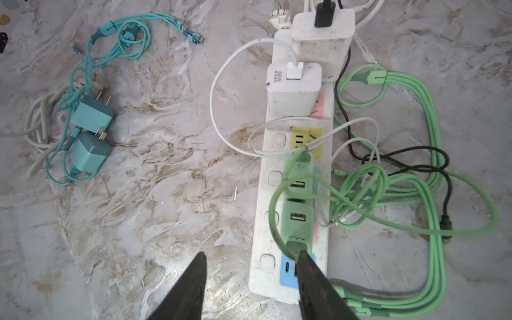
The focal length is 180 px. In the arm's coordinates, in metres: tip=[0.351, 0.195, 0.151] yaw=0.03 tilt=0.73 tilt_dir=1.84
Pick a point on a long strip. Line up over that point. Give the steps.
Long strip: pixel (266, 241)
Going straight down, the gripper lands at: (272, 234)
Error right in the picture ≈ -0.007 m
Error up in the picture ≈ -0.008 m
Picture right, in the arm's axes = (cos(yaw), sin(yaw)) = (cos(0.03), sin(0.03)) = (1.000, 0.030)
Picture up, in the arm's axes = (-sin(yaw), cos(yaw)) = (-0.030, 1.000)
Move = error right · picture right + error up · picture up = -0.007 · (1.000, 0.030) + (-0.008) · (-0.030, 1.000) = (-0.007, -0.008) m
Goal = tip + move = (0.351, 0.195) + (-0.007, -0.008) = (0.344, 0.187) m
Distance to move = √((-0.007)² + (-0.008)²) = 0.011 m
Lined up before the move (within 0.02 m)? 0.011 < 0.02, so yes
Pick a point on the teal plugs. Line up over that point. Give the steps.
Teal plugs: pixel (92, 116)
Going straight down, the gripper lands at: (272, 234)
Error right in the picture ≈ -0.271 m
Error up in the picture ≈ 0.149 m
Picture right, in the arm's axes = (cos(yaw), sin(yaw)) = (cos(0.03), sin(0.03)) = (1.000, 0.030)
Picture up, in the arm's axes = (-sin(yaw), cos(yaw)) = (-0.030, 1.000)
Move = error right · picture right + error up · picture up = -0.271 · (1.000, 0.030) + 0.149 · (-0.030, 1.000) = (-0.275, 0.141) m
Goal = tip + move = (0.351, 0.195) + (-0.275, 0.141) = (0.076, 0.336) m
Distance to move = √((-0.275)² + 0.141²) = 0.309 m
Lined up before the move (within 0.02 m)? 0.309 ≥ 0.02, so no
